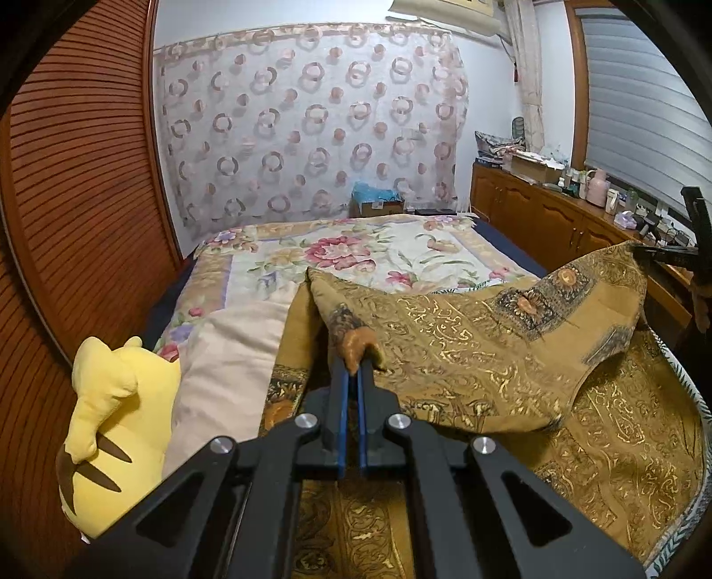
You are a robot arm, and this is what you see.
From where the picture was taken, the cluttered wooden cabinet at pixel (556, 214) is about 1261 mm away.
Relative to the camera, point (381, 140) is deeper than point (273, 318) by 1511 mm.
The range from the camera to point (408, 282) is 897 mm.
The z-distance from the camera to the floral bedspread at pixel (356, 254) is 1074 mm.
